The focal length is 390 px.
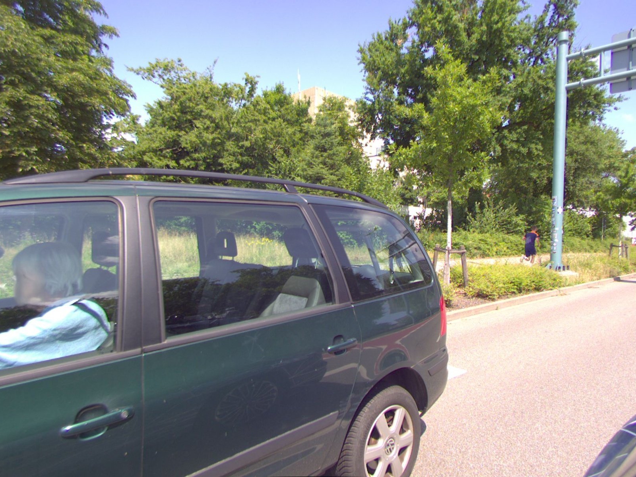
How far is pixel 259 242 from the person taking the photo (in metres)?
1.79

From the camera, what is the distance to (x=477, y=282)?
8.71 meters

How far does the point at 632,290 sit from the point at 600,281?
160 cm

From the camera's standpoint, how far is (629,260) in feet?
53.5

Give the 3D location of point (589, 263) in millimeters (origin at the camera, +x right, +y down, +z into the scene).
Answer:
(9510, 851, 13892)

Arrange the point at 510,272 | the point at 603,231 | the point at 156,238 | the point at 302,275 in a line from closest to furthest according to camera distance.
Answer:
the point at 156,238 < the point at 302,275 < the point at 510,272 < the point at 603,231

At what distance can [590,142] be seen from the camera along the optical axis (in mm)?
32157

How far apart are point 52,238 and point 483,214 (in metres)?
26.3

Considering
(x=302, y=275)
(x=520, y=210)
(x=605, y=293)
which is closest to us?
(x=302, y=275)

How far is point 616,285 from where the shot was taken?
12217 millimetres

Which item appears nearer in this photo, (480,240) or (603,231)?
(480,240)

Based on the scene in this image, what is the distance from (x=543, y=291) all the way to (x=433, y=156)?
4.39 metres

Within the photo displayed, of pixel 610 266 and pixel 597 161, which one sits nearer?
pixel 610 266

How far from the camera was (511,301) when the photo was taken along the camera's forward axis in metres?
8.70

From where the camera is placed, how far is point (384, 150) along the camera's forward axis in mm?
9172

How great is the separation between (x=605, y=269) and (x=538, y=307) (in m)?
7.19

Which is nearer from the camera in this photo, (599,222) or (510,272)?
(510,272)

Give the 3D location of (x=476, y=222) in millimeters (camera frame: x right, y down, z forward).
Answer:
(9222, -936, 23023)

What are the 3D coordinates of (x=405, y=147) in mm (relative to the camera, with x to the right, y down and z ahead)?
(1903, -1906, 8587)

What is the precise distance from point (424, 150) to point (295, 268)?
613cm

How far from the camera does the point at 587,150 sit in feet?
104

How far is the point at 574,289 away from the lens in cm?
1105

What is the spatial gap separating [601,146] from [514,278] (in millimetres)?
30667
